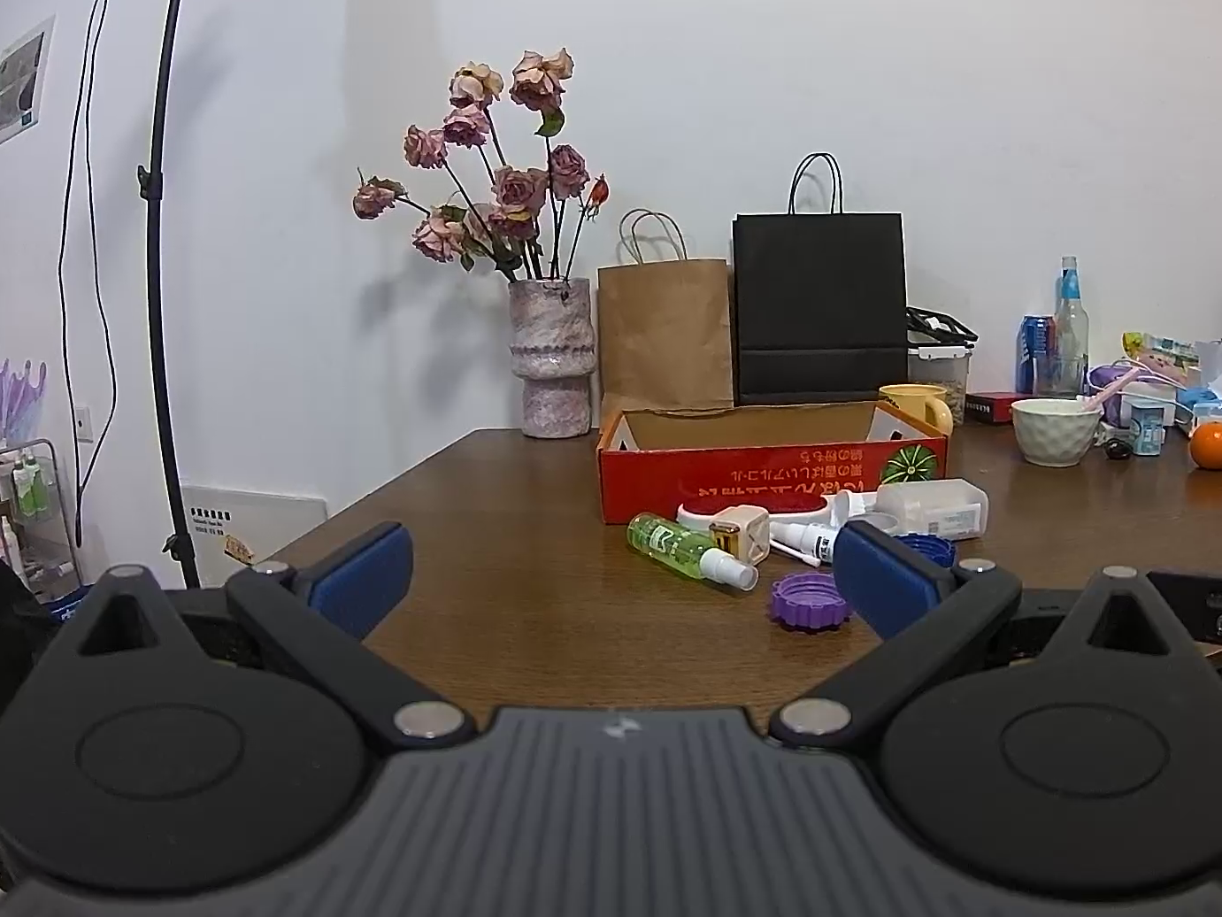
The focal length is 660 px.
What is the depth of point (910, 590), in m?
0.100
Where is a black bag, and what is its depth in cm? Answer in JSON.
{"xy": [817, 287], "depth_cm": 92.9}
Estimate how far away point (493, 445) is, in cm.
94.9
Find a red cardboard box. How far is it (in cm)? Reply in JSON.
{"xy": [664, 458], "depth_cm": 58.4}
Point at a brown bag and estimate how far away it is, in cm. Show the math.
Location: (664, 314)
Endpoints: (598, 317), (728, 311)
Apparent size = sqrt((728 - 598)^2 + (317 - 311)^2) = 130 px
True size: about 20.6 cm
Distance = focal length * true size / apparent size = 660 * 20.6 / 130 = 104.6 cm
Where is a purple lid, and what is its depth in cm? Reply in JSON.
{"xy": [803, 598], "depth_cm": 38.1}
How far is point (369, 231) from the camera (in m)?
1.123
